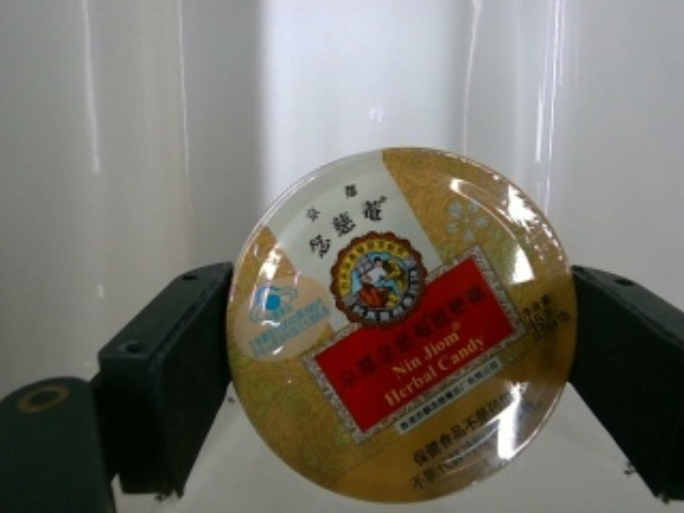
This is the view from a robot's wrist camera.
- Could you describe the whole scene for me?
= Two dark gripper jaws are on either side of a round, shiny container labelled Nin Jiom Herbal Candy. Its top is mostly gold, with a red panel and a round picture emblem. Behind it are plain, glossy white or pale grey surfaces with some reflections.
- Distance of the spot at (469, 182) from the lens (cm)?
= 8
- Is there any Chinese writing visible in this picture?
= Yes, there is Chinese writing in the picture.
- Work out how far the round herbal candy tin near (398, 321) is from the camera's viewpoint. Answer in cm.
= 8
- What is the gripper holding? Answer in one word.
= Tin
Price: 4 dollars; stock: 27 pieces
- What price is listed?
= The listed price is 4 dollars.
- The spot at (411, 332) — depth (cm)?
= 8
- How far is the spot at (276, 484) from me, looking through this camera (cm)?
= 21
